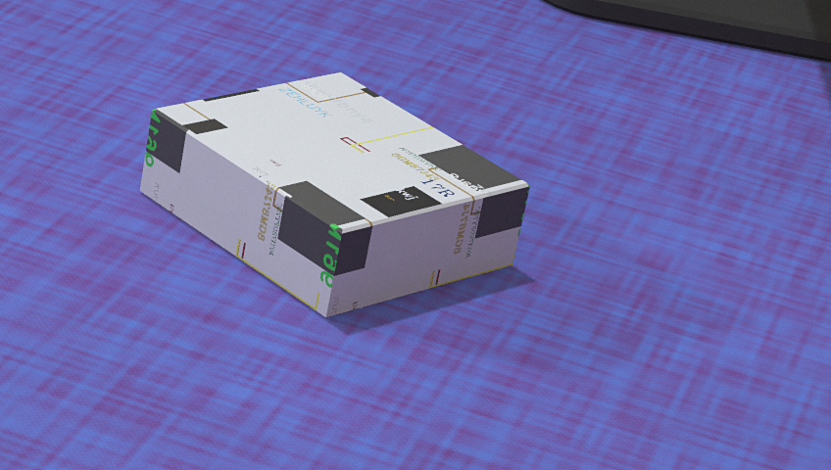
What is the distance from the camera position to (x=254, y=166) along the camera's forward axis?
0.733 metres

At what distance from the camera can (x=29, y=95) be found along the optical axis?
0.815 m

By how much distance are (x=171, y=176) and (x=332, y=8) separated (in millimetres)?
186

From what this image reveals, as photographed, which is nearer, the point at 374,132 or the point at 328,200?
the point at 328,200

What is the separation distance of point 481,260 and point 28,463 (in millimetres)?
176

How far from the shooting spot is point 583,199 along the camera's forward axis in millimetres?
821

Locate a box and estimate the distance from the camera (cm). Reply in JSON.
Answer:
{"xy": [333, 191], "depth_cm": 72.8}

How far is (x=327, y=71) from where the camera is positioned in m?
0.874

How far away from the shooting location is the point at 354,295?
72.3 centimetres

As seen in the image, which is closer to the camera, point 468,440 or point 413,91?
point 468,440

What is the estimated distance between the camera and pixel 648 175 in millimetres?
846

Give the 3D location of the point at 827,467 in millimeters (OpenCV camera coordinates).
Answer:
(108, 61, 697)

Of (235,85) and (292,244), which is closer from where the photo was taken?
(292,244)

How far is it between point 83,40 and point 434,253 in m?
0.179

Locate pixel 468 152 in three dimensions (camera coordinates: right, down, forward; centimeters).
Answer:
(1.5, -2.4, 76.9)

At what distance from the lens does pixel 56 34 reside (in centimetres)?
86.1

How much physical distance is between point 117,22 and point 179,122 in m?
0.139

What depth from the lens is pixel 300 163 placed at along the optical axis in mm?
741
